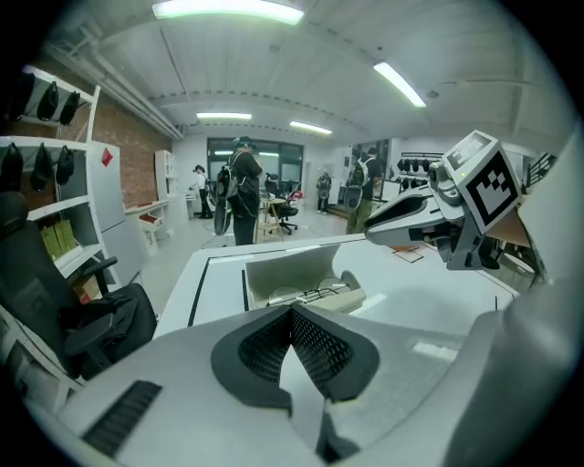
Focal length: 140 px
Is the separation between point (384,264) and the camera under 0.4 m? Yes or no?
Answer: yes
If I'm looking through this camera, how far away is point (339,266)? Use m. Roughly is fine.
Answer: about 0.29 m
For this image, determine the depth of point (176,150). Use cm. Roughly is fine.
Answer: about 310 cm
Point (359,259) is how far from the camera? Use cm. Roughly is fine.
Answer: about 32 cm
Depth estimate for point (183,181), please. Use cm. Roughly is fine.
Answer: about 352 cm
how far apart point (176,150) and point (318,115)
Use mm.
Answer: about 4259 mm
